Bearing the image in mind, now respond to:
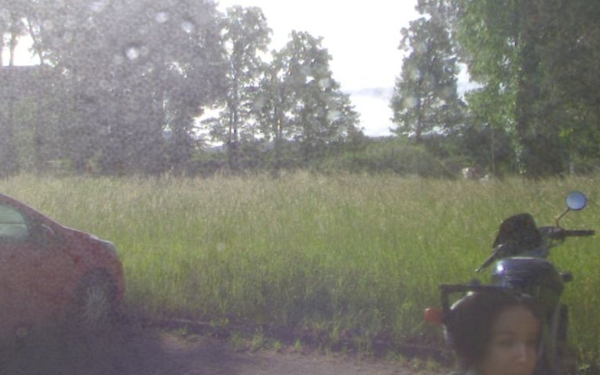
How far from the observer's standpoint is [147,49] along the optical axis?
195 feet

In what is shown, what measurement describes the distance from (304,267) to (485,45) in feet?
75.8

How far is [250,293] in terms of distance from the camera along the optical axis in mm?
7258

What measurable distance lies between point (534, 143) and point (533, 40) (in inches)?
116

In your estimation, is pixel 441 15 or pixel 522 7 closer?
pixel 522 7

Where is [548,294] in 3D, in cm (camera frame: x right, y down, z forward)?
(128, 54, 424)

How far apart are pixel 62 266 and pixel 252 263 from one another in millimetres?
2091

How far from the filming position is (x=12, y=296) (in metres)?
5.65

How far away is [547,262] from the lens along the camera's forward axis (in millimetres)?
4606

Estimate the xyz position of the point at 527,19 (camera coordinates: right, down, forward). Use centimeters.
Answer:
(657, -474, 2357)

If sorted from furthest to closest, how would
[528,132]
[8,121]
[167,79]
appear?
[167,79] → [8,121] → [528,132]

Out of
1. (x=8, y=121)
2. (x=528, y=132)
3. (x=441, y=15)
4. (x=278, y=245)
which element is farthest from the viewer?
(x=8, y=121)

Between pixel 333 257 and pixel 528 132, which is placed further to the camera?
pixel 528 132

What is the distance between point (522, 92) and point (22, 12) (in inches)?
1368

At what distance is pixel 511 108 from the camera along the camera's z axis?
80.2 feet

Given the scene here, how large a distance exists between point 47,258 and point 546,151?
24.7 m

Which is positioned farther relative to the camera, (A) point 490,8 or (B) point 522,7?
(A) point 490,8

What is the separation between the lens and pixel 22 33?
49.1 m

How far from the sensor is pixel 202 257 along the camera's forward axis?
8179 mm

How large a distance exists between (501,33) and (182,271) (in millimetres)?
20601

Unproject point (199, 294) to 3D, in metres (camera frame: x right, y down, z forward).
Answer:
(-1.00, 1.00, 7.44)

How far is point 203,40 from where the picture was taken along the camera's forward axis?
185 feet

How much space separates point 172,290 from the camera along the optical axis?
755cm
